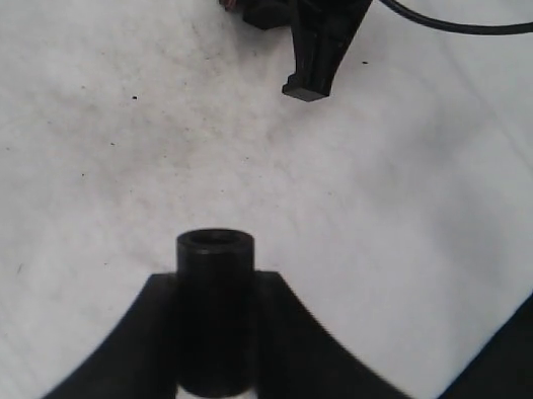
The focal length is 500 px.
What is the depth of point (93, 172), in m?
0.304
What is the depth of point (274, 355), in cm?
8.8
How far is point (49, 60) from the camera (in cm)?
30.9
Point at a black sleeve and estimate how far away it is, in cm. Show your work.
Position in the image: (216, 323)
Edge pixels: (215, 229), (215, 398)
Apparent span = 398 - 229 = 169 px
Physical span: about 3.7 cm
Depth = focal length * physical span / apparent span = 500 * 3.7 / 169 = 10.9 cm
